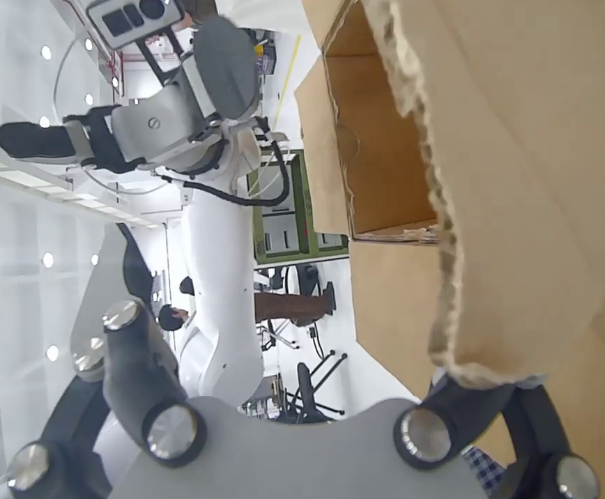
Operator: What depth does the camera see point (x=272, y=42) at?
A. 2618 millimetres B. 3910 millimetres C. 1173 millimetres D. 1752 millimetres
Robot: B
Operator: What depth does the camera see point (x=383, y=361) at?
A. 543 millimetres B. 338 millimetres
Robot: B
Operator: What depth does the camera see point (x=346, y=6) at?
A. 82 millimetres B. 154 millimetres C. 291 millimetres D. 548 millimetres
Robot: C
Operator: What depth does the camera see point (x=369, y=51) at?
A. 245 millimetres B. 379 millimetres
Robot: B
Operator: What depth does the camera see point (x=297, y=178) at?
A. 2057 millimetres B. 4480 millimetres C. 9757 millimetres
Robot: A
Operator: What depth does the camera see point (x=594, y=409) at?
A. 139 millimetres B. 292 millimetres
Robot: A
